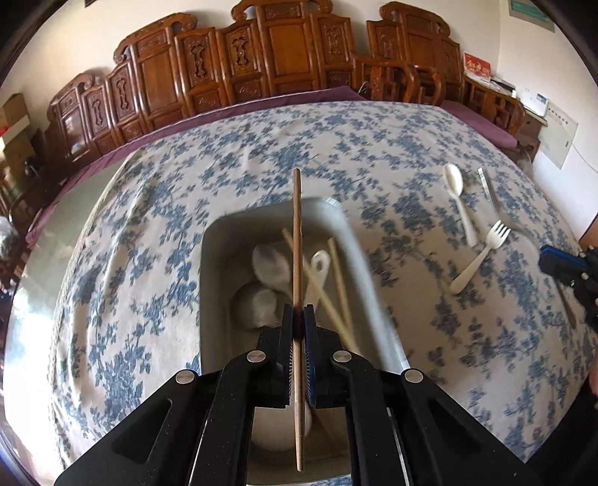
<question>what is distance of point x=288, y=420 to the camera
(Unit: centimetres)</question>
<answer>roughly 12.8cm</answer>
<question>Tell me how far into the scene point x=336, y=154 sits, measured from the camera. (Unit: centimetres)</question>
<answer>roughly 34.3cm</answer>
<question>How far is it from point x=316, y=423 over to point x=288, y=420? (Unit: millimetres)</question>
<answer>roughly 24mm</answer>
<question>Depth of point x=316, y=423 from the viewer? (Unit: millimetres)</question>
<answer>roughly 135mm</answer>
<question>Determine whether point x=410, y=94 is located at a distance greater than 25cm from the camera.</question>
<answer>yes</answer>
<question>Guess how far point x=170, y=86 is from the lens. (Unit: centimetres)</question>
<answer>roughly 82.6cm</answer>
